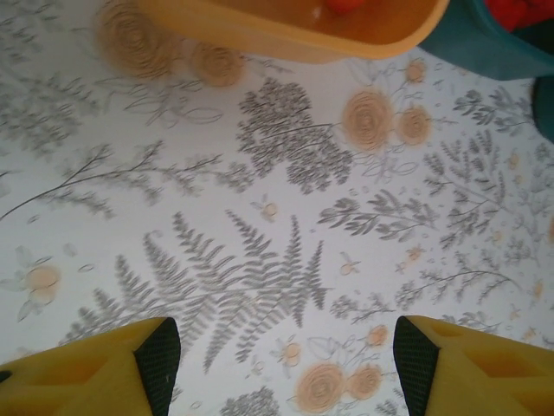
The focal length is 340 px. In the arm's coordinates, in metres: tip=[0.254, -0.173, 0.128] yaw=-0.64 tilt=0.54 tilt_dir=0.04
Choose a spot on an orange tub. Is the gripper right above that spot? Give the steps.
Orange tub: at (300, 30)
Spot straight below the gripper: (202, 247)
Error right in the picture ~ 0.029 m
Error up in the picture ~ 0.099 m
Picture right, in the arm's axes = (cos(yaw), sin(yaw)) = (cos(-0.64), sin(-0.64)) = (0.802, -0.597)
Picture up, in the arm's axes = (-sin(yaw), cos(yaw)) = (0.597, 0.802)
Move = error right * picture right + error up * picture up = 0.029 * (0.802, -0.597) + 0.099 * (0.597, 0.802) = (0.082, 0.062) m
Goal = tip + move = (0.254, -0.173) + (0.082, 0.062) = (0.336, -0.111) m
Length of the move = sqrt(0.082**2 + 0.062**2) = 0.103 m
Lined up (within 0.02 m)? 0.103 >= 0.02, so no
